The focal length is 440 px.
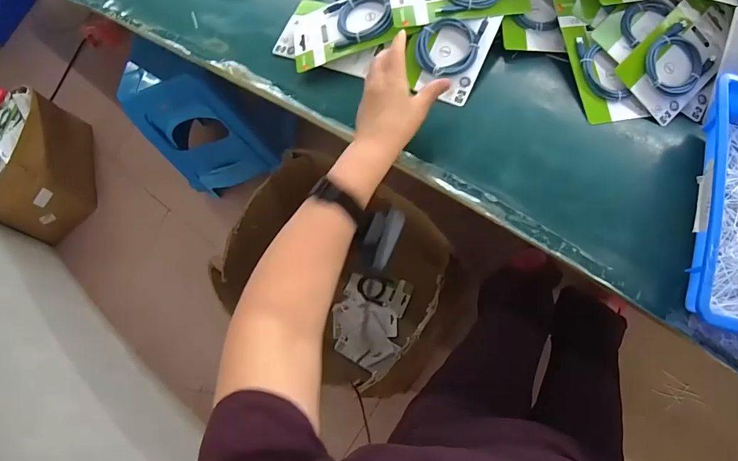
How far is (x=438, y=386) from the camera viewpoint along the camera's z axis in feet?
2.071

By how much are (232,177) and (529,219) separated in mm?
1026

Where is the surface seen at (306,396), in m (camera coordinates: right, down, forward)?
(-0.055, 0.136, 0.341)

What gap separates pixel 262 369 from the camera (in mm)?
313

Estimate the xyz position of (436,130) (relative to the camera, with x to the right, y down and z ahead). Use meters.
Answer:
(0.081, -0.124, 0.521)

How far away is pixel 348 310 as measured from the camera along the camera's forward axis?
1.155m

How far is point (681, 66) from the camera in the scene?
422 millimetres

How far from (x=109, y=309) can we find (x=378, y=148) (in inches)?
55.92

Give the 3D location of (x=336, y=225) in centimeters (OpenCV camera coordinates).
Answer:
(-3.0, -0.5, 41.0)

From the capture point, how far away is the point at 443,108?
1.730 feet

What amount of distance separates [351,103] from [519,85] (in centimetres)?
21.8

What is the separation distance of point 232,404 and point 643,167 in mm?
494

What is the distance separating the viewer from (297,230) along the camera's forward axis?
0.390 metres

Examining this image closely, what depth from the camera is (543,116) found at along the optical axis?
1.627ft

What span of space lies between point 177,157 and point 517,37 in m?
1.045

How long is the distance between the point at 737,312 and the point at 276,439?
48.3 centimetres

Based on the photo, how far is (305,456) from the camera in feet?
0.734

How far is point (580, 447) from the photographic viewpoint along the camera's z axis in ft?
1.517
